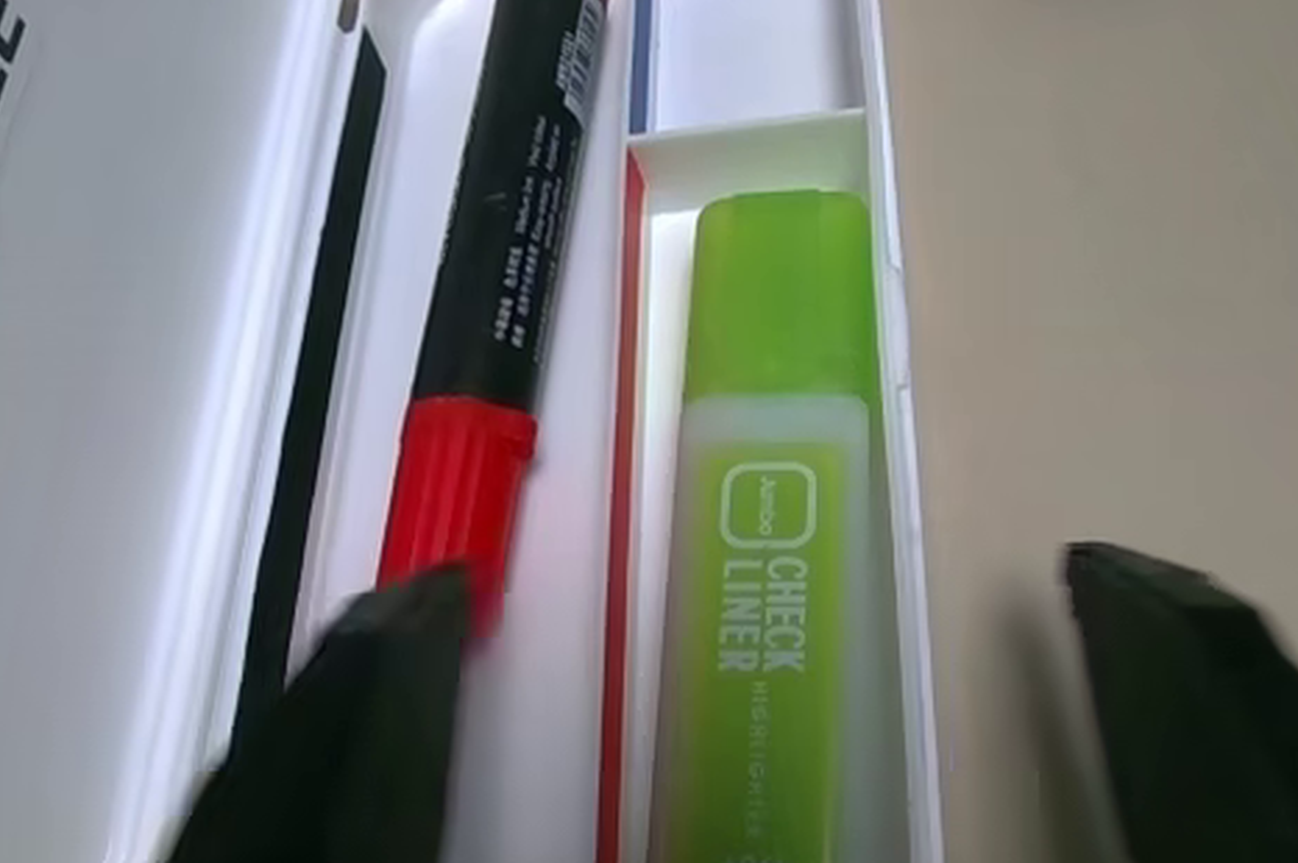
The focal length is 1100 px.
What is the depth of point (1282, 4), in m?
0.172
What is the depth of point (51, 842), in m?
0.117
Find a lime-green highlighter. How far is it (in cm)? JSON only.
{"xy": [767, 708], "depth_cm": 12.5}
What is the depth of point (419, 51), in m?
0.191
